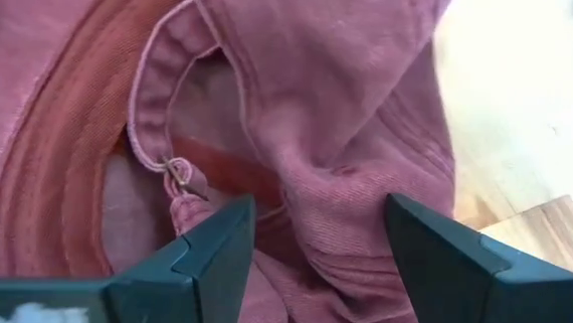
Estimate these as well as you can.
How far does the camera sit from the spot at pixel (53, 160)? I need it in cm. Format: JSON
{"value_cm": 13.6}

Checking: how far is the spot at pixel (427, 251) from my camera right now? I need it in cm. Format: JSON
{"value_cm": 7.8}

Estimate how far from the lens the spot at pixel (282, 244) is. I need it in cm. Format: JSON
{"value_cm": 12.9}

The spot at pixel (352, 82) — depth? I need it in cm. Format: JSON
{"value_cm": 11.5}

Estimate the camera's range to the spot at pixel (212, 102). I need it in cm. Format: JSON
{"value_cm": 14.5}

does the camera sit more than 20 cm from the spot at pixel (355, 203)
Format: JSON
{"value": false}

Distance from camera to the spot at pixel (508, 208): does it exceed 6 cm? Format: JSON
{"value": true}

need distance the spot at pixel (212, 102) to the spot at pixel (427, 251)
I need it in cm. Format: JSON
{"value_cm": 10.6}

